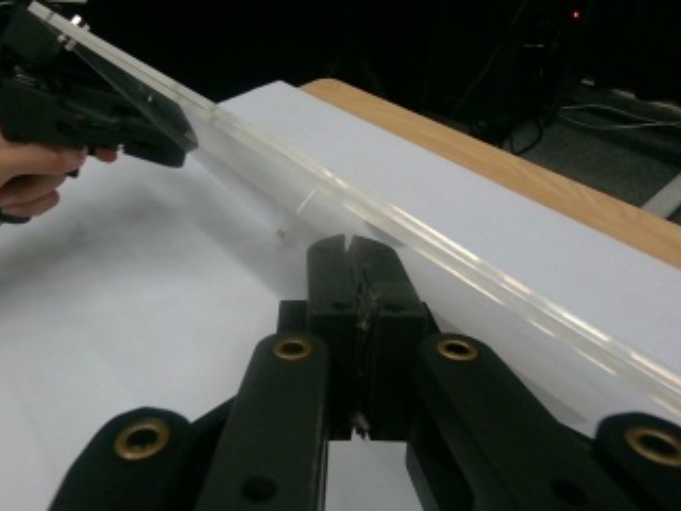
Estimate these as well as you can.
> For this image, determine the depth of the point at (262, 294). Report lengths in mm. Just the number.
350
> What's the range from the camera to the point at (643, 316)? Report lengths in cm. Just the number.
35
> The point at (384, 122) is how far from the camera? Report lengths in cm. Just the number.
59
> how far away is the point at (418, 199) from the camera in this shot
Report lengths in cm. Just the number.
44
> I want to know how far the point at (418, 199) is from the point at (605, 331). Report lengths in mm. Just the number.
187
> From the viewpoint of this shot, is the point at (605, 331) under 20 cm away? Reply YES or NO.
NO.
